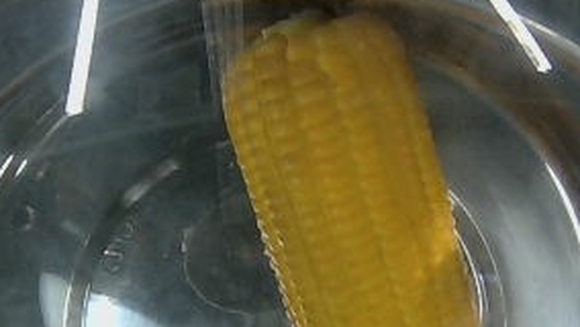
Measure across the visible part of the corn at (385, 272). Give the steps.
Actual size ≈ 4.7 cm
Edges: (284, 303), (462, 249)
Apparent size = √((462 - 284)² + (303 - 249)²) = 186 px
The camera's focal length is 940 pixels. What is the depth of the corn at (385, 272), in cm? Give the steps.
Distance from the camera = focal length · actual size / apparent size = 940 · 4.7 / 186 = 23.8 cm
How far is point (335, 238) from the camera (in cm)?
22.8
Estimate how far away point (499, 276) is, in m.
0.28
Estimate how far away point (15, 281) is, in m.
0.27
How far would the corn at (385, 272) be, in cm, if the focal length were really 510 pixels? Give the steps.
Distance from the camera = focal length · actual size / apparent size = 510 · 4.7 / 186 = 12.9 cm
